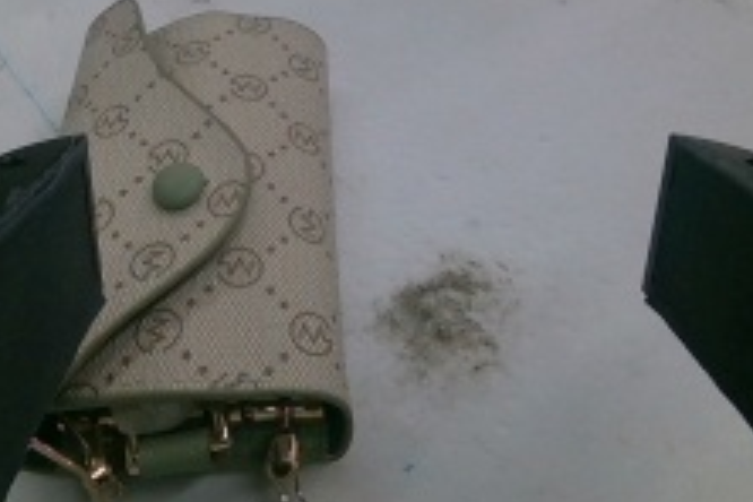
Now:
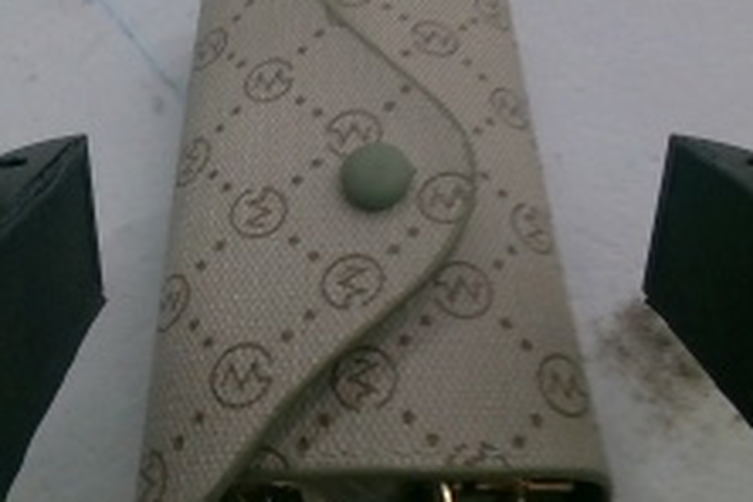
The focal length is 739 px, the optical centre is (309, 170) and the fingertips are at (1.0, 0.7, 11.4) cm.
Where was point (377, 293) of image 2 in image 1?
[167, 267]
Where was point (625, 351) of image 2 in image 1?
[396, 322]
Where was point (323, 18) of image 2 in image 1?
[155, 74]
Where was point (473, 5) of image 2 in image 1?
[285, 61]
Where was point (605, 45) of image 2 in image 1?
[411, 91]
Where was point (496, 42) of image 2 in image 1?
[302, 89]
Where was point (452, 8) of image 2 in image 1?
[267, 64]
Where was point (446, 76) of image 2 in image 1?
[253, 114]
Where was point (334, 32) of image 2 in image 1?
[161, 84]
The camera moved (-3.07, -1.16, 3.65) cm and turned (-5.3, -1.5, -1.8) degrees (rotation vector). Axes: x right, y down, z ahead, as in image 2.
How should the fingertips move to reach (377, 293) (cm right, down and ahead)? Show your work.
Match in image 1: (167, 267)
Lens distortion: small
Corrected for the turn = (167, 267) rotated by (5.3, 1.5, 1.8) degrees = (186, 194)
Disparity in x = 186 - 377 = -191 px
Pixels from centre = 186 - 309 = -123 px
Depth = (focal length × move right - pixels from centre × move ahead) / disparity = (739 × (-3.07) - (-123) × 3.65) / (-191) = (-2268.73 - (-448.95)) / (-191) = -1819.78 / (-191) = 9.5 cm
Right of the camera = (x - centre x) × depth / focal length = (377 - 309) × 9.5 / 739 = 0.9 cm
Down from the camera = (y - centre y) × depth / focal length = (293 - 170) × 9.5 / 739 = 1.6 cm
From the fingertips = (right, down, depth) - fingertips = (0.9, 1.6, 9.5) - (1.0, 0.7, 11.4) = (-0.1, 0.9, -1.9) cm
Would closing now pinch that exact spot? yes
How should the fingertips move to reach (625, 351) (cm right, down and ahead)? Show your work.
Match in image 1: (396, 322)
Lens distortion: small
Corrected for the turn = (396, 322) rotated by (5.3, 1.5, 1.8) degrees = (411, 255)
Disparity in x = 411 - 625 = -214 px
Pixels from centre = 411 - 309 = 102 px
Depth = (focal length × move right - pixels from centre × move ahead) / disparity = (739 × (-3.07) - 102 × 3.65) / (-214) = (-2268.73 - 372.3) / (-214) = -2641.03 / (-214) = 12.3 cm
Right of the camera = (x - centre x) × depth / focal length = (625 - 309) × 12.3 / 739 = 5.3 cm
Down from the camera = (y - centre y) × depth / focal length = (351 - 170) × 12.3 / 739 = 3.0 cm
From the fingertips = (right, down, depth) - fingertips = (5.3, 3.0, 12.3) - (1.0, 0.7, 11.4) = (4.3, 2.3, 0.9) cm
Would closing now pinch that exact spot? no
